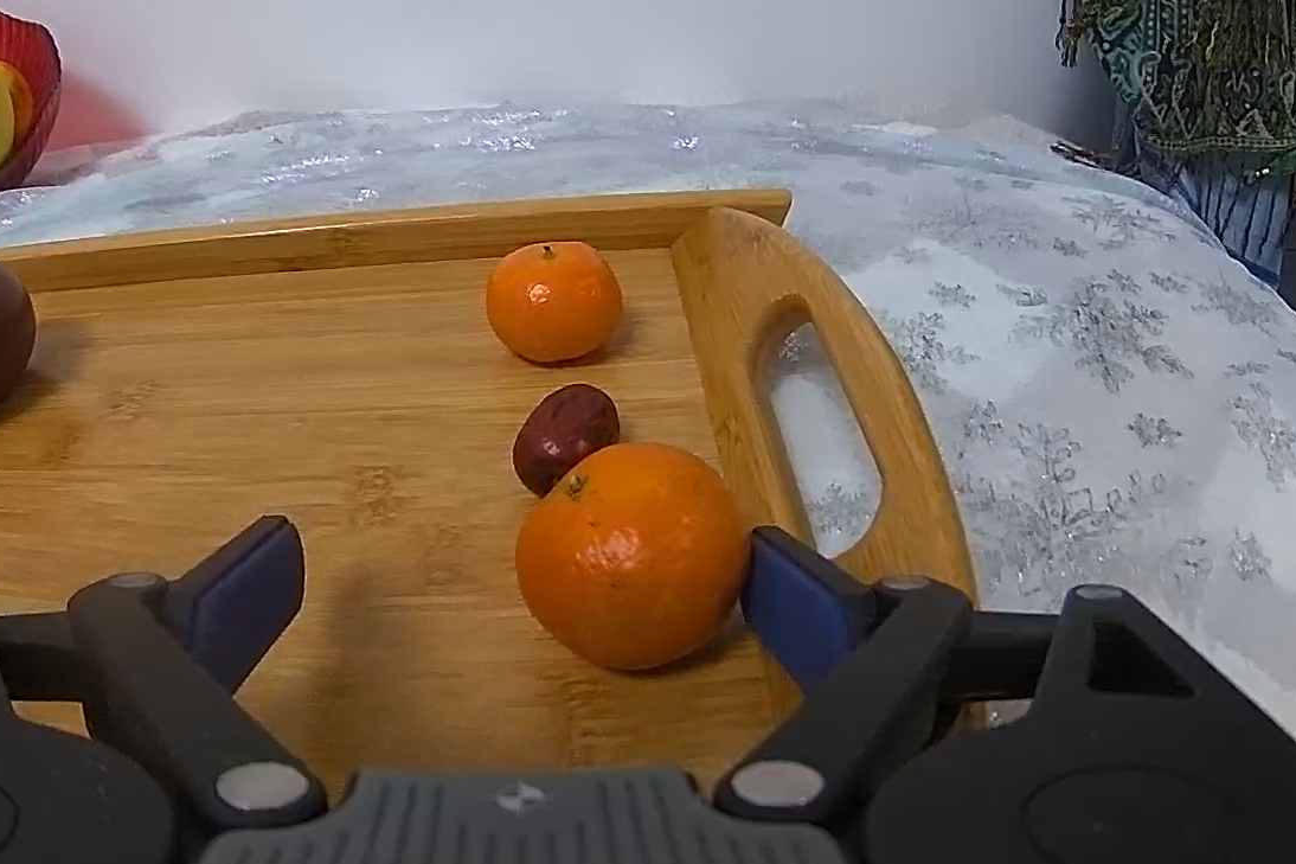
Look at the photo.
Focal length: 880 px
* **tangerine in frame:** True.
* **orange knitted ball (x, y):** Orange knitted ball not visible.
